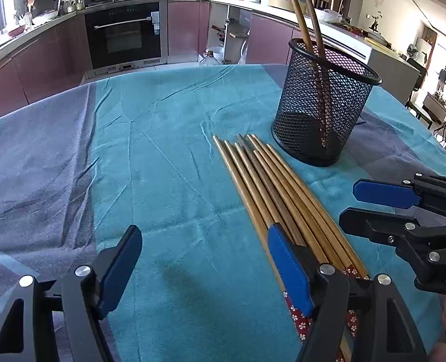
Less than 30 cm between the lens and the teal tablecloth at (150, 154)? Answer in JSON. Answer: {"result": true}
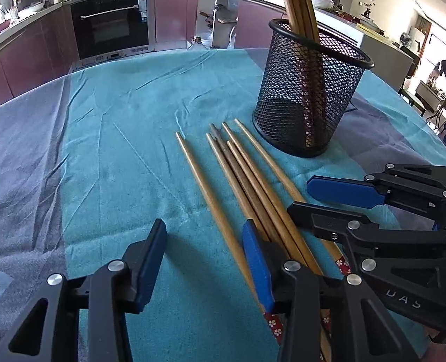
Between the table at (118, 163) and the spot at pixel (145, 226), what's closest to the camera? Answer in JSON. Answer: {"result": "spot at pixel (145, 226)"}
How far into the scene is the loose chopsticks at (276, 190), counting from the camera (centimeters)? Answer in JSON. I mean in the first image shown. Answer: {"result_cm": 16.4}
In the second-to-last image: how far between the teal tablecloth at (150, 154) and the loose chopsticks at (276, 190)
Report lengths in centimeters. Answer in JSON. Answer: {"result_cm": 10.8}
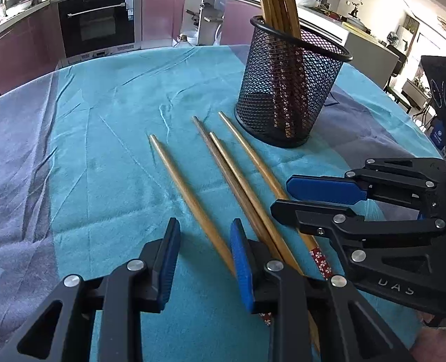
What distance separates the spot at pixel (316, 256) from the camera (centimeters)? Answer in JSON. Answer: {"result_cm": 12.8}
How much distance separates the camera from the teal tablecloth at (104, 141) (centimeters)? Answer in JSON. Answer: {"result_cm": 15.4}
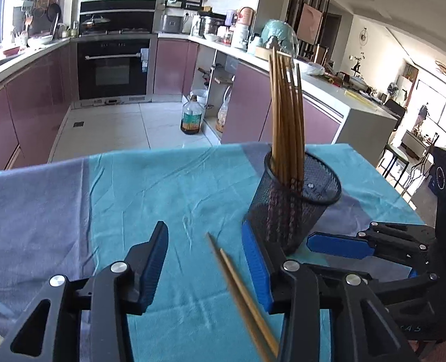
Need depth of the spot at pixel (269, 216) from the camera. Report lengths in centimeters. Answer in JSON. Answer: {"result_cm": 23.0}
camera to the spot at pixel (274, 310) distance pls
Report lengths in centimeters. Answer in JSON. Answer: {"result_cm": 6.7}
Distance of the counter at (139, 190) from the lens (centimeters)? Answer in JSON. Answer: {"result_cm": 27.0}
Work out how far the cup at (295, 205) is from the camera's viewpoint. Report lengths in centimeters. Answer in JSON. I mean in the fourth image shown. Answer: {"result_cm": 19.9}
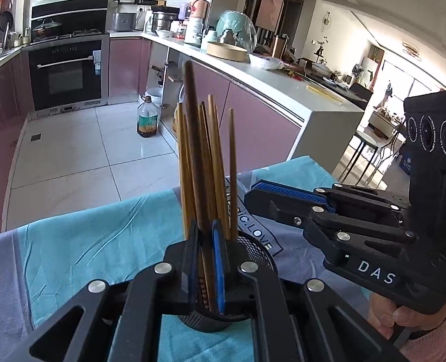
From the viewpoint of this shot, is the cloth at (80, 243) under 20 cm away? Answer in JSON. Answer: {"result": false}
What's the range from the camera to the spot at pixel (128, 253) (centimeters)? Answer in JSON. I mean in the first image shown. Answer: {"result_cm": 9.1}
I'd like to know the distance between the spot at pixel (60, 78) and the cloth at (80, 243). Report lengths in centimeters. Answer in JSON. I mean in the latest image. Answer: {"result_cm": 209.9}
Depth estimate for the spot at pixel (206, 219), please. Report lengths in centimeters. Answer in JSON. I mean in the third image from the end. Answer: {"result_cm": 13.3}
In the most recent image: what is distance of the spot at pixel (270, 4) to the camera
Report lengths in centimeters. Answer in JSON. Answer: {"result_cm": 257.8}
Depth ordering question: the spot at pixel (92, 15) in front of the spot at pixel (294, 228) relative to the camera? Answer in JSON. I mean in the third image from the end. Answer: {"result": false}
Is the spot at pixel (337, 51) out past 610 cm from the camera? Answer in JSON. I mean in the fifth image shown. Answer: {"result": false}
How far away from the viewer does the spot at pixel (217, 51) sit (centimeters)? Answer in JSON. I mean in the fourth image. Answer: {"result_cm": 146.1}
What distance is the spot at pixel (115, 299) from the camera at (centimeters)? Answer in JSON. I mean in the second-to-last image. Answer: {"result_cm": 5.7}
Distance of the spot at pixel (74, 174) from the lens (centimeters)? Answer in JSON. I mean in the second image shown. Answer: {"result_cm": 13.5}
